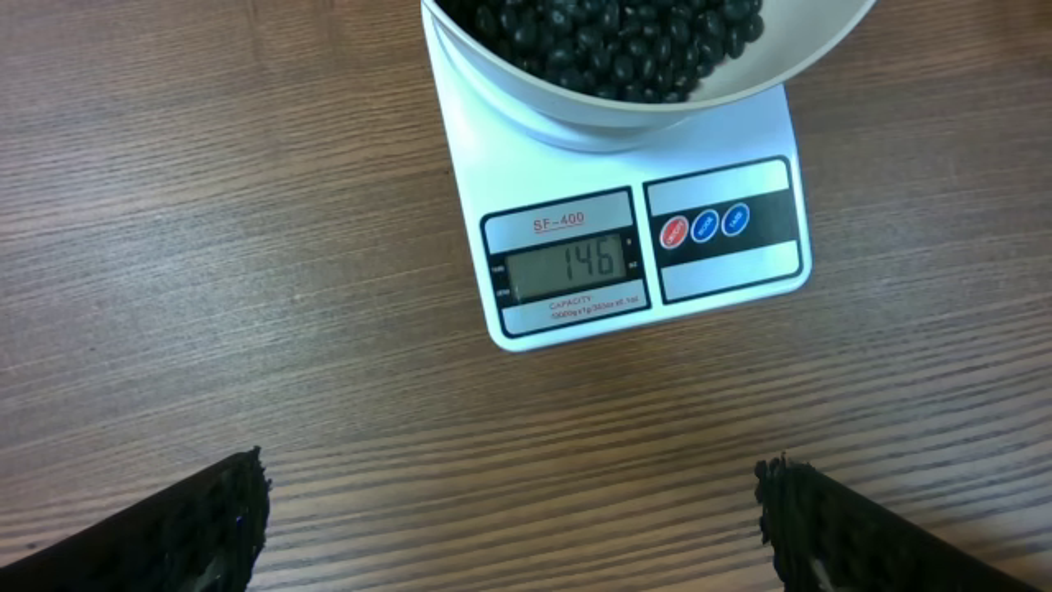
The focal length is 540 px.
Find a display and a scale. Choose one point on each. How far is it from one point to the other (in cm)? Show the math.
Display: at (579, 263), depth: about 23.6 cm
Scale: at (645, 235), depth: about 23.7 cm
Gap across the image: about 3.2 cm
Depth gap = 23.7 - 23.6 = 0.1 cm
Distance = sqrt(gap across the image^2 + depth gap^2) = sqrt(3.2^2 + 0.1^2) = 3.2 cm
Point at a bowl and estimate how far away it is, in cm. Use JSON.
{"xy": [809, 30], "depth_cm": 17.5}
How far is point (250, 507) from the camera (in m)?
0.09
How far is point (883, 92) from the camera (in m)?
0.26
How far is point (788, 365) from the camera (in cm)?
26.1
